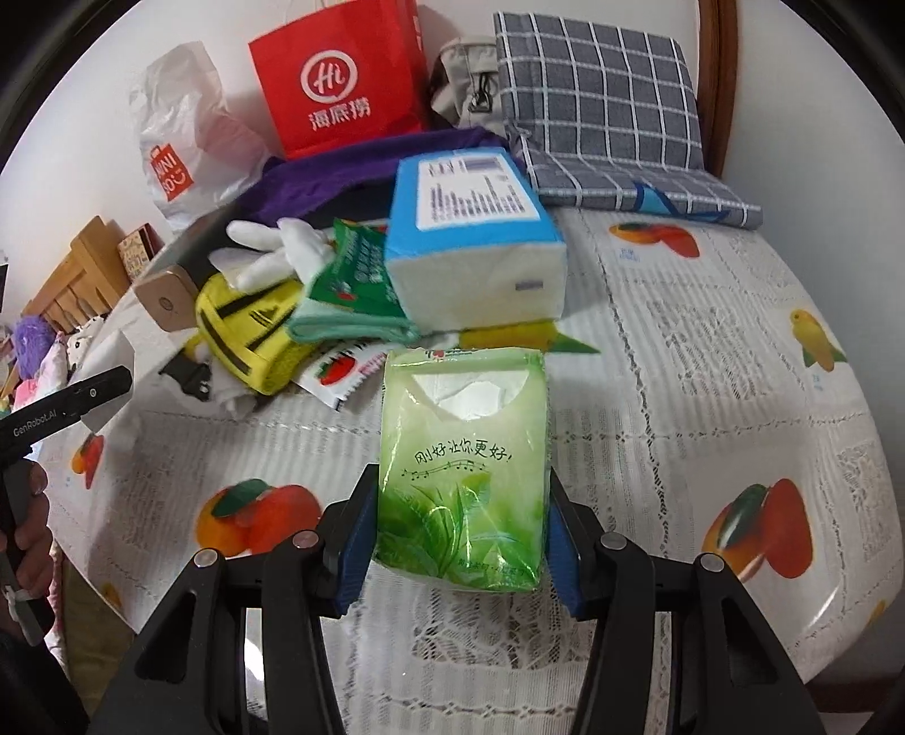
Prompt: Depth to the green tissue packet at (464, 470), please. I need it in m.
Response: 0.101

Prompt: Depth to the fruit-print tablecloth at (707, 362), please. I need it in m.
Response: 0.165

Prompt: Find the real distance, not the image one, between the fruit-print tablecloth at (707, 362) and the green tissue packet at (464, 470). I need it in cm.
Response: 16.0

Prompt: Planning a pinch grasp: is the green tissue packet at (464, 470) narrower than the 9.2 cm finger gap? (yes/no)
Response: Yes.

